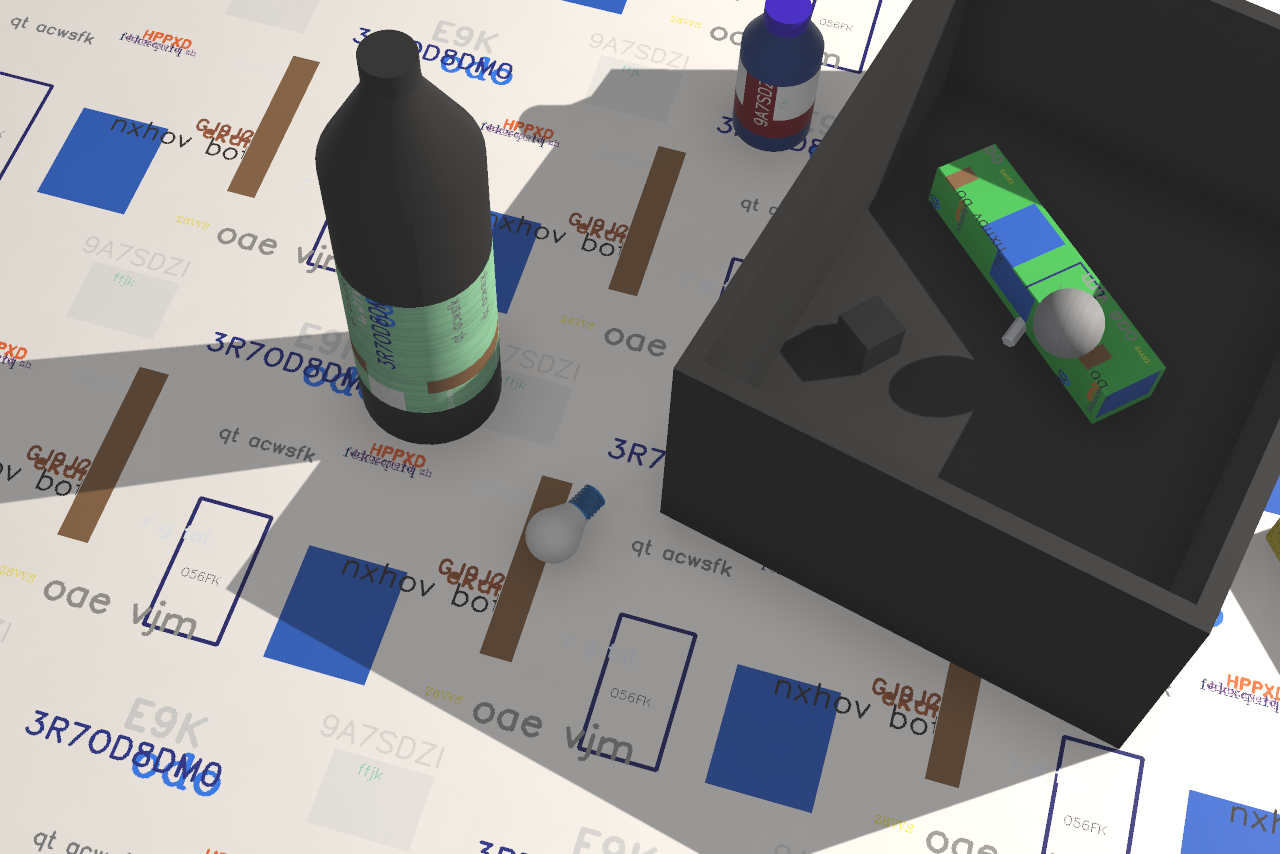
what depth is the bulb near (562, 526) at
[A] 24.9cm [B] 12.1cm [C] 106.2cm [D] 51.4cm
[C] 106.2cm
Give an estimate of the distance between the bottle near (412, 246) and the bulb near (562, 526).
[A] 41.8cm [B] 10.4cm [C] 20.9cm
[C] 20.9cm
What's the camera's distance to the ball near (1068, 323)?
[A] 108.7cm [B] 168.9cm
[A] 108.7cm
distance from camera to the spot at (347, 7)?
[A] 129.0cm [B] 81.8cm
[A] 129.0cm
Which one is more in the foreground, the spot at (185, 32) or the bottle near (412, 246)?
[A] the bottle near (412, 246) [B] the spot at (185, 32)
[A] the bottle near (412, 246)
